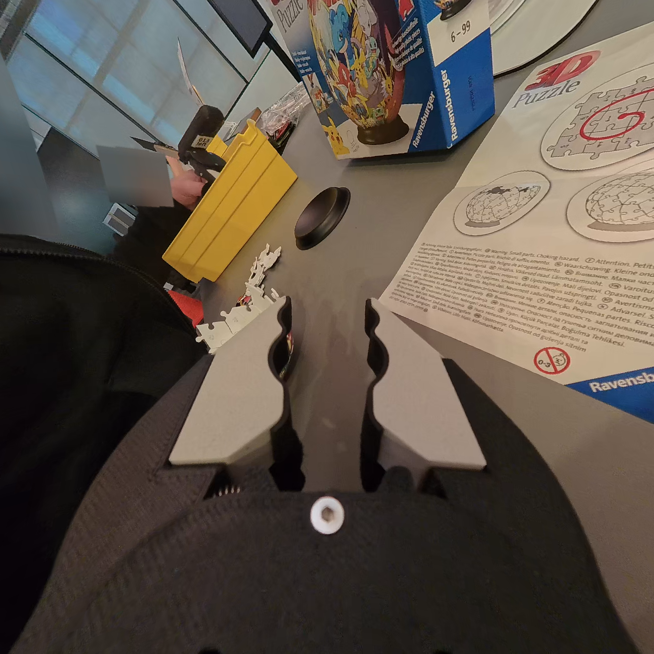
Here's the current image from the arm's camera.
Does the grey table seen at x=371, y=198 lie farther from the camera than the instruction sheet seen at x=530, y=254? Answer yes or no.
Yes
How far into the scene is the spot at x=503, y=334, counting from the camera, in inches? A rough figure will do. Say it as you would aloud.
Five inches
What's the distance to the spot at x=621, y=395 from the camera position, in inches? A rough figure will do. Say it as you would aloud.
Four inches
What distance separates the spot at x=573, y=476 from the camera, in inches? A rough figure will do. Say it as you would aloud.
Four inches
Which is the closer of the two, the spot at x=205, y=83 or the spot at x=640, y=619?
The spot at x=640, y=619
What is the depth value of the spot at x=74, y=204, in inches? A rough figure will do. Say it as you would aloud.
One hundred nine inches
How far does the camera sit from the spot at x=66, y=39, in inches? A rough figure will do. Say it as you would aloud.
One hundred thirty inches
